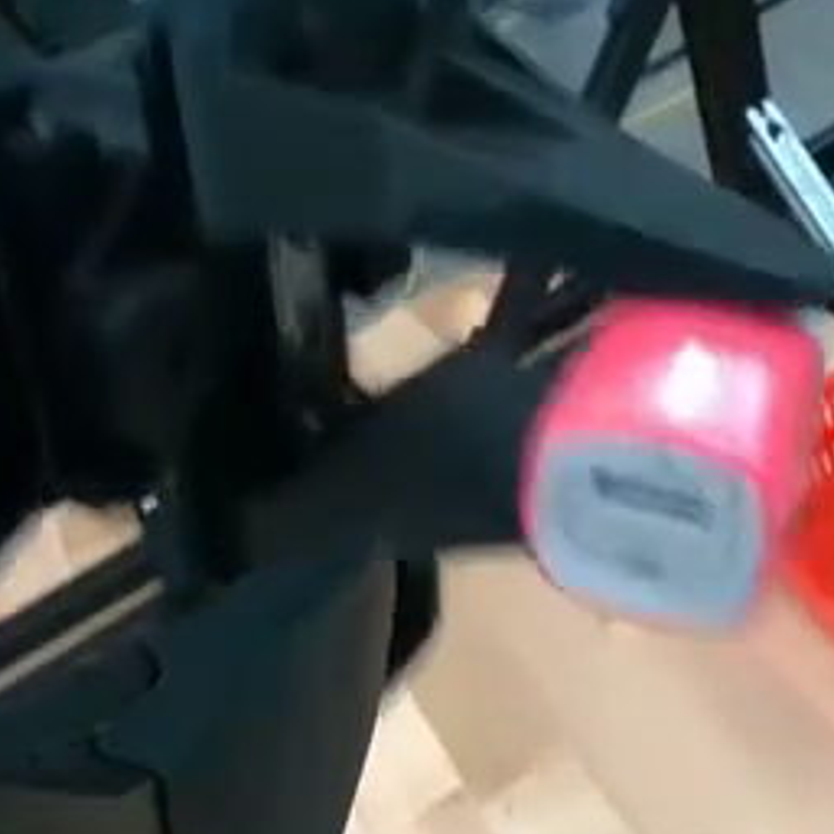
I need the width of the pink charger. Measure in millimeters. Roughly is fine. Leave out the unit.
31
Tell me the distance between the camera and the pink charger. Measure in millimeters. Roughly is fine. Leave out the unit.
116
